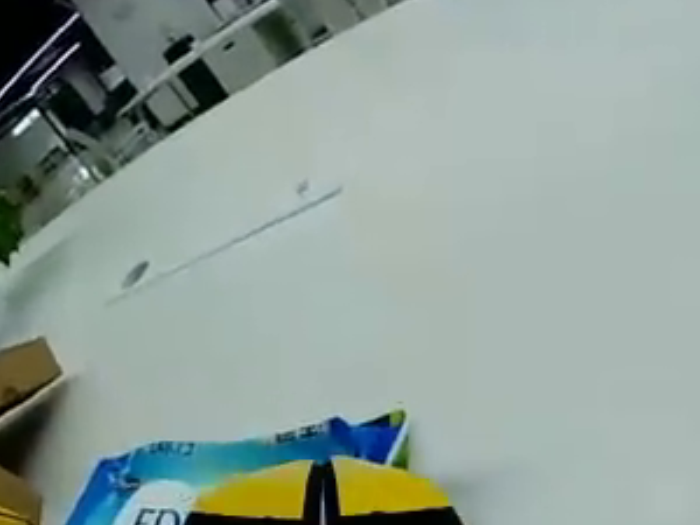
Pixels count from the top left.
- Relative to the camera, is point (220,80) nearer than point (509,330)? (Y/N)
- N
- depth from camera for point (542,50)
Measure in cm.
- 39.4 cm
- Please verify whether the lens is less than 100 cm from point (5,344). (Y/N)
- Y
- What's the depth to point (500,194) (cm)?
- 28.4 cm
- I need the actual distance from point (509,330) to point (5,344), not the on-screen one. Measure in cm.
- 71.3 cm
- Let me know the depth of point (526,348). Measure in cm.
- 20.0 cm
